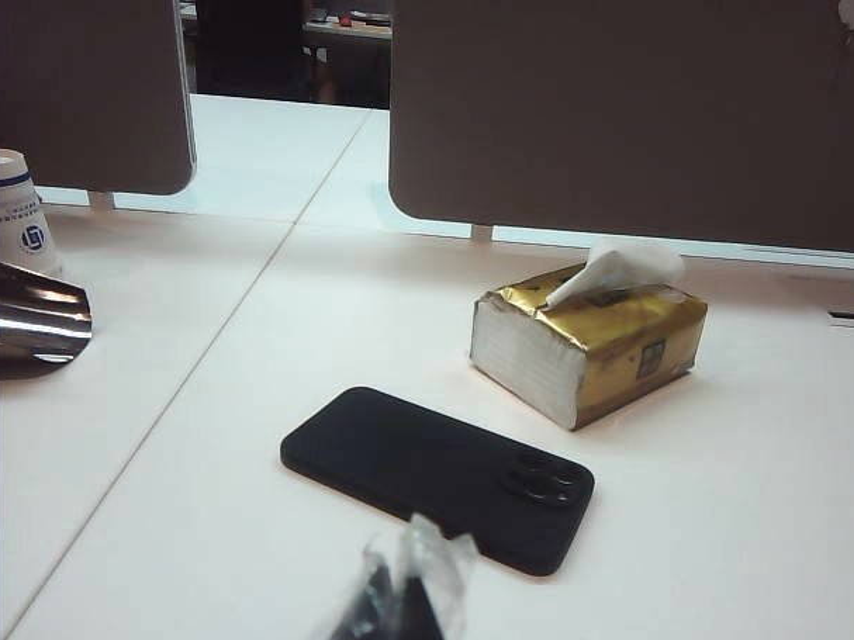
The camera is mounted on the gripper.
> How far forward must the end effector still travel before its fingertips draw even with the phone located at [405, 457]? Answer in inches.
8.2 inches
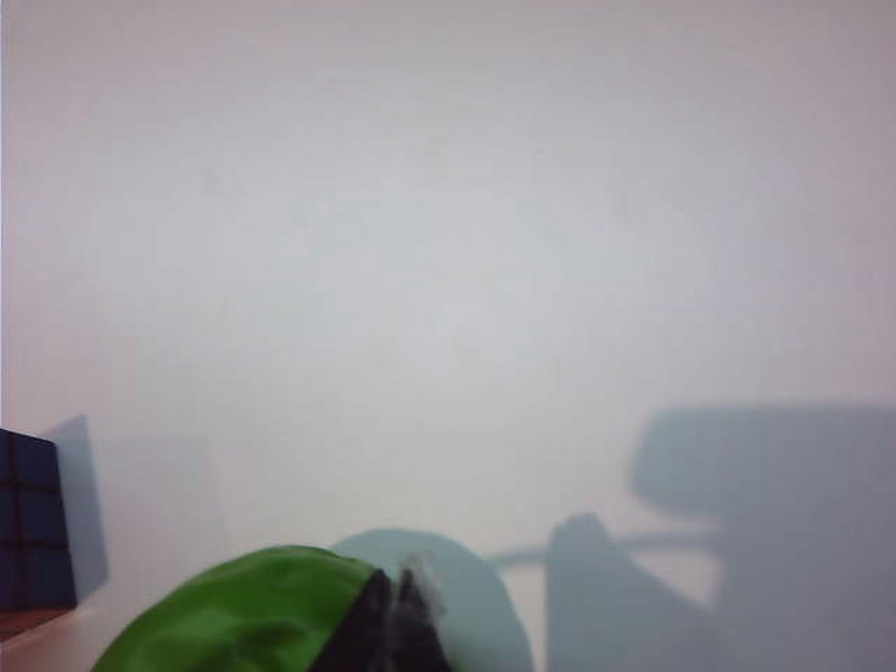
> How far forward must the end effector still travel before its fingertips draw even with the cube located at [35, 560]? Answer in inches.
2.4 inches
